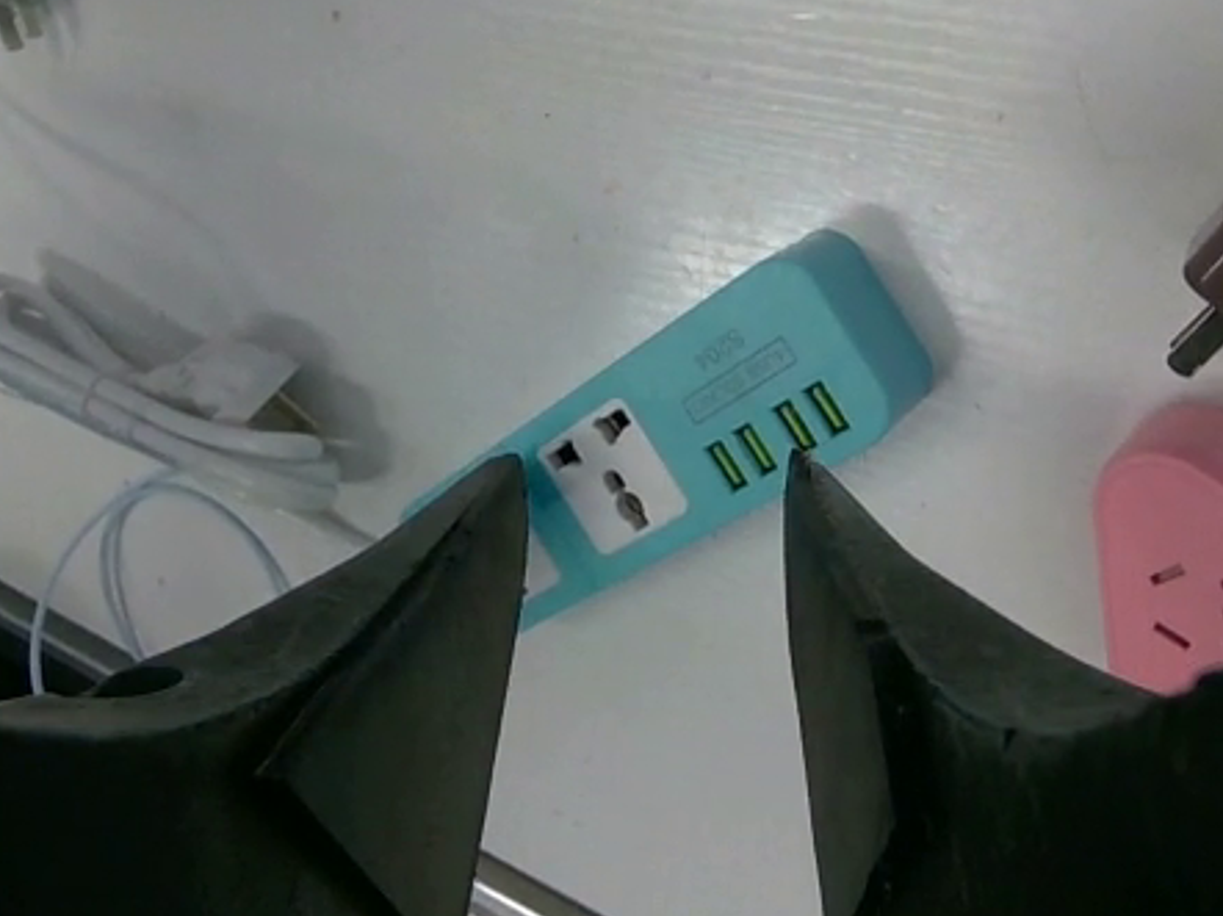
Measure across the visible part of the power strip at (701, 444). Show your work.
Real span ~ 4.8 cm
Opposite edges: (645, 342), (741, 517)
Apparent span = sqrt((741 - 645)**2 + (517 - 342)**2) = 200 px
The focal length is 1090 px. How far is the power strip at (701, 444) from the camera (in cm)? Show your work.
Depth = focal length * real span / apparent span = 1090 * 4.8 / 200 = 26.2 cm
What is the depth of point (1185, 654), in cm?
22.2
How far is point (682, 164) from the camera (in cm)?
28.2
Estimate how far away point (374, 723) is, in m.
0.081
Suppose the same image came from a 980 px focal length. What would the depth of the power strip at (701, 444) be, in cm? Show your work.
Depth = focal length * real span / apparent span = 980 * 4.8 / 200 = 23.5 cm
